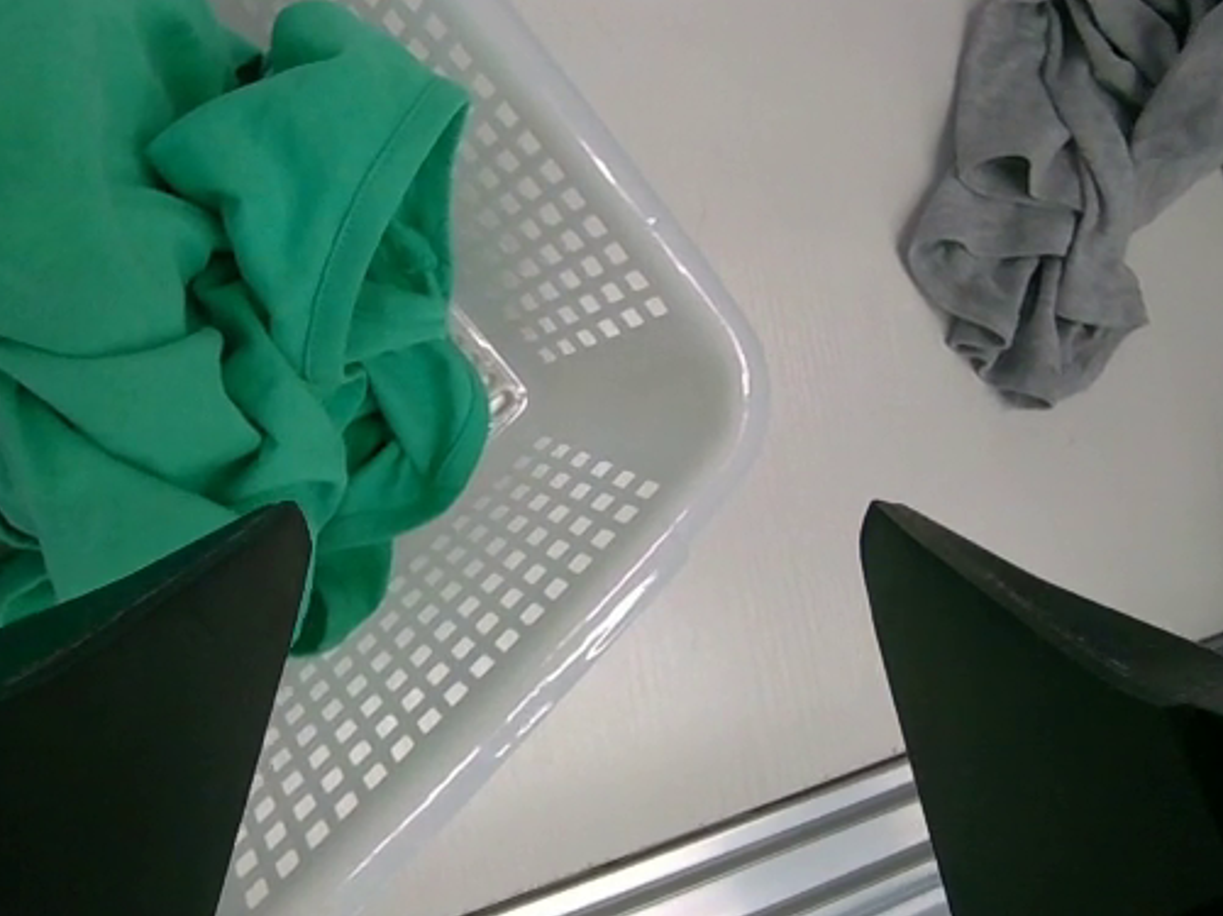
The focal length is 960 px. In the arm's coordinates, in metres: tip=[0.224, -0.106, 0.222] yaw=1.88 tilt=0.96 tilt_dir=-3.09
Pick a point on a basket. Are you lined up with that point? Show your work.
Basket: pixel (635, 296)
Going straight down, the gripper lands at: (403, 473)
Error right in the picture ≈ 0.064 m
Error up in the picture ≈ 0.056 m
Picture right, in the arm's axes = (cos(yaw), sin(yaw)) = (cos(1.88), sin(1.88)) = (-0.304, 0.953)
Picture up, in the arm's axes = (-sin(yaw), cos(yaw)) = (-0.953, -0.304)
Move = error right · picture right + error up · picture up = 0.064 · (-0.304, 0.953) + 0.056 · (-0.953, -0.304) = (-0.073, 0.044) m
New position = tip + move = (0.224, -0.106) + (-0.073, 0.044) = (0.151, -0.062) m
Distance to move = √((-0.073)² + 0.044²) = 0.085 m
Lined up (within 0.02 m)? 0.085 ≥ 0.02, so no
